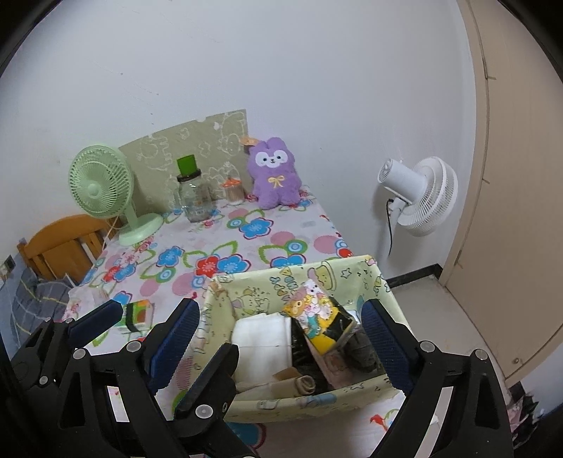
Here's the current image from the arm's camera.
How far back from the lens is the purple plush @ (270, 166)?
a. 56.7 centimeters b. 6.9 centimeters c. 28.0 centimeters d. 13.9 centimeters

a

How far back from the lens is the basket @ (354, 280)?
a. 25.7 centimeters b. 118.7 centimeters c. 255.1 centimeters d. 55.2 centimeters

a

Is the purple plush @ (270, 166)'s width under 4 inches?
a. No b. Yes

a

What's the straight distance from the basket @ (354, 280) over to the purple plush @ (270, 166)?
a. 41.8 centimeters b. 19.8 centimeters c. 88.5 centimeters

a

